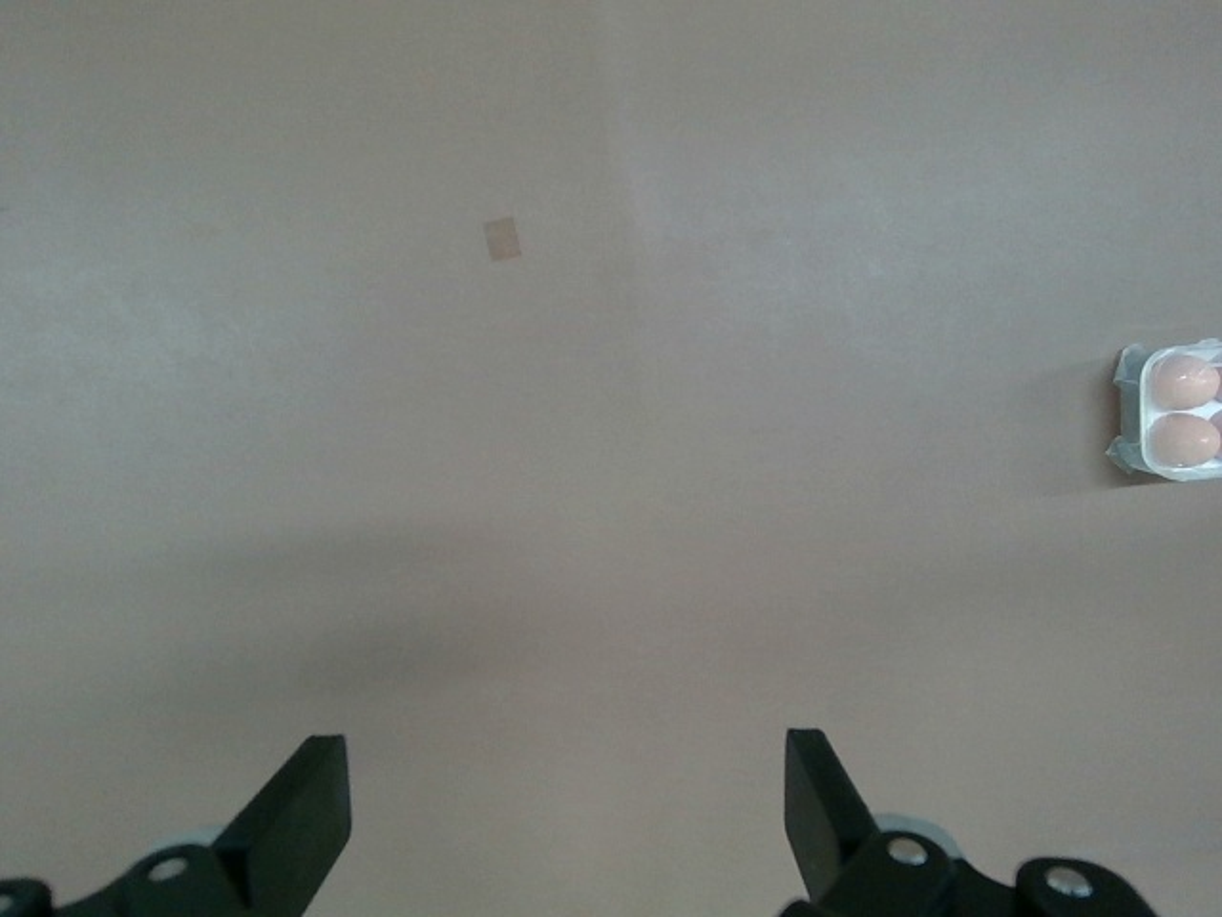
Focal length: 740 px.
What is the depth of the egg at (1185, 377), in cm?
56.6
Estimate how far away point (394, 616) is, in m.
0.595
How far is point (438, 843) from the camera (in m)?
0.622
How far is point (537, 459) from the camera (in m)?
0.583
